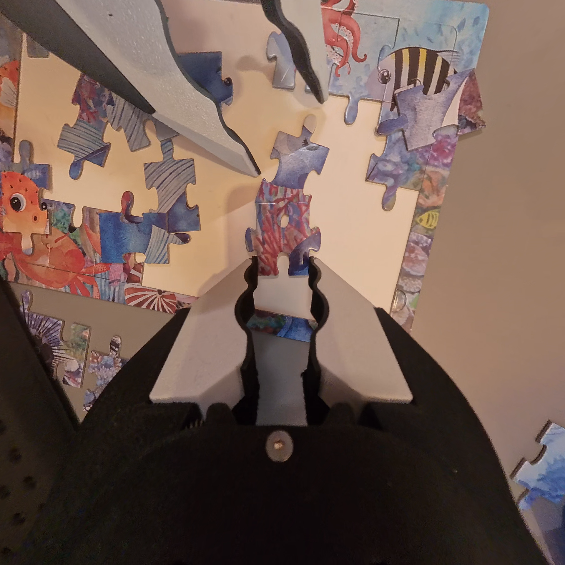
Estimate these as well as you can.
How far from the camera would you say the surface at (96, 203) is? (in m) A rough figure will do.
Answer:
Along the camera's viewing axis, the surface at (96, 203) is 0.16 m out.
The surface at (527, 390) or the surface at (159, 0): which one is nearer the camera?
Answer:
The surface at (527, 390) and the surface at (159, 0) differ in depth, and the closer of them is the surface at (159, 0).
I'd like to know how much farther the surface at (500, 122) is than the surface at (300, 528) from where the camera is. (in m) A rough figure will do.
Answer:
Taking the surface at (300, 528) as the reference, the surface at (500, 122) is farther away by 0.10 m.
